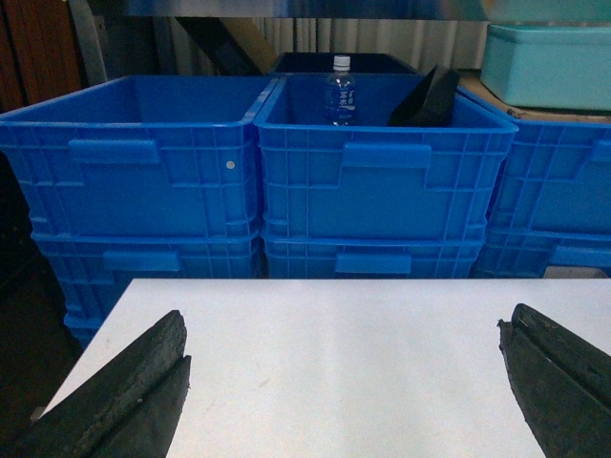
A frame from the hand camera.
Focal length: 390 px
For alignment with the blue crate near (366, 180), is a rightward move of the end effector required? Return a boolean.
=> true
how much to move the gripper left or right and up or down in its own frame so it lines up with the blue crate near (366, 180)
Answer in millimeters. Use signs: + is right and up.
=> [59, -115]
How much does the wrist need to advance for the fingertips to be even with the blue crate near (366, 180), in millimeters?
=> 376
